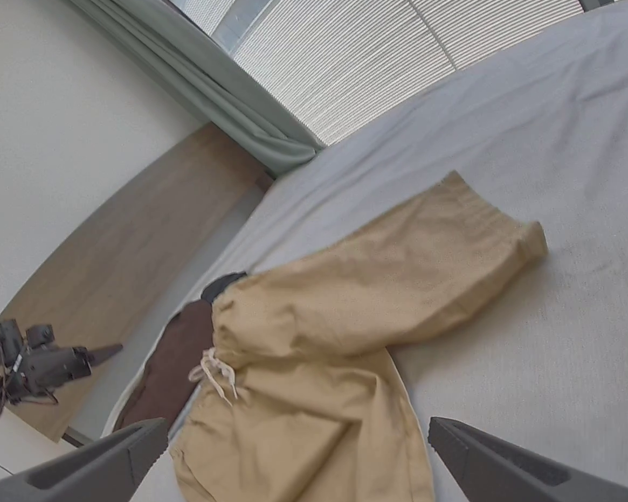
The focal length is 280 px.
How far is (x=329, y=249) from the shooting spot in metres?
0.450

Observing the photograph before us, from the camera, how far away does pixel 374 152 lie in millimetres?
721

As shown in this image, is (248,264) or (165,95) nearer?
(248,264)

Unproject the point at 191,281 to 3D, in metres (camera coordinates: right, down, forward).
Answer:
(-0.487, 0.115, 1.042)

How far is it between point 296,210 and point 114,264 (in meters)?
0.684

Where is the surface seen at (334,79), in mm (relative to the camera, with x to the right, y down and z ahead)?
(94, -734, 1109)

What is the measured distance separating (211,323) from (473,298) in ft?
1.584

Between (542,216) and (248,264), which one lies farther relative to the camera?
(248,264)

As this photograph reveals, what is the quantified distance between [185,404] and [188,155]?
1.121 m

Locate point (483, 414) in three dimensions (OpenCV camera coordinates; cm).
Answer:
(11.4, 10.4, 15.0)

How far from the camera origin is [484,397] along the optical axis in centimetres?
15.7

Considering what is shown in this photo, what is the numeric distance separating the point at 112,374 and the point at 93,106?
1.127 m

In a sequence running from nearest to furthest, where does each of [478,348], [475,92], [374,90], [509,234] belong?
[478,348] → [509,234] → [475,92] → [374,90]

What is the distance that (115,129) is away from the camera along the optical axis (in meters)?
1.012

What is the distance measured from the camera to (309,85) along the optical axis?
1.153 m

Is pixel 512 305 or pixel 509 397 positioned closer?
pixel 509 397

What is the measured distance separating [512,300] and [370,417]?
5.66 inches

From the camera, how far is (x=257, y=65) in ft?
3.754

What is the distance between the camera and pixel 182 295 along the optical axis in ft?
3.265

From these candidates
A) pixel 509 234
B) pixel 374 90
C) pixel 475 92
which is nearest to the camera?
pixel 509 234

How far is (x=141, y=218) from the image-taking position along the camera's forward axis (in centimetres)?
97.4

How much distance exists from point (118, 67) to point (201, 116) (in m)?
0.519

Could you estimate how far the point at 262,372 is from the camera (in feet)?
1.054
